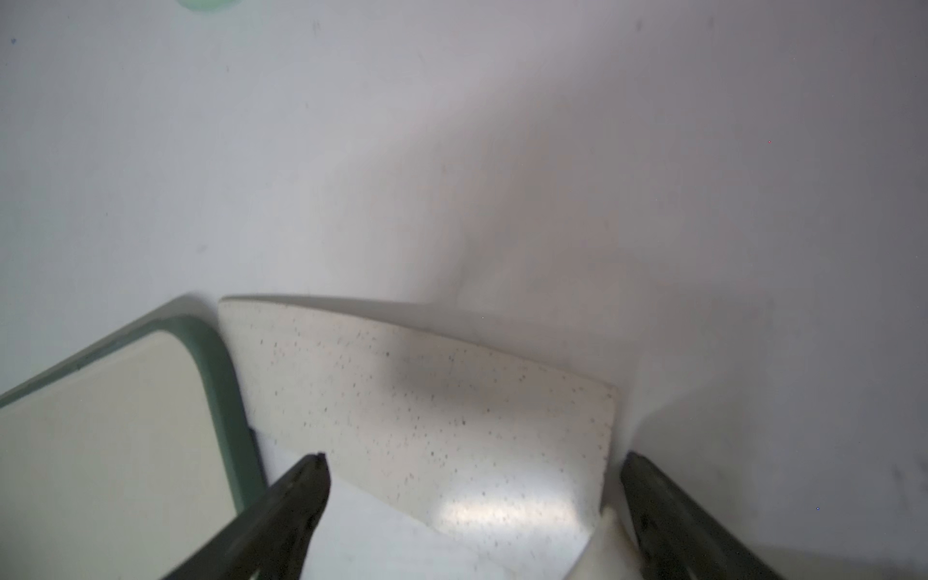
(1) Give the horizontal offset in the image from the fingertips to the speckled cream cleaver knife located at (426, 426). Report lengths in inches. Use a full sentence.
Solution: The lateral offset of the speckled cream cleaver knife located at (426, 426) from the gripper fingertips is 0.6 inches left.
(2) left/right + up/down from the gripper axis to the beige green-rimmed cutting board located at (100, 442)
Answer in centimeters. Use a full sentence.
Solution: To center the beige green-rimmed cutting board located at (100, 442) on the tool axis, the gripper moves 22.8 centimeters left and 8.3 centimeters down.
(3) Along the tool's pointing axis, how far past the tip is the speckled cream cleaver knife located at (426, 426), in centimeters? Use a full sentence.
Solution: The forward distance from the fingertips along the approach axis to the speckled cream cleaver knife located at (426, 426) is 2.4 centimeters.
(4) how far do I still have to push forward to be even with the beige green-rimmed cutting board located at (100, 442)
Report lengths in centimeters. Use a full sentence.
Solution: Measured along the approach axis, the fingertips are short of the beige green-rimmed cutting board located at (100, 442) by 7.8 centimeters.
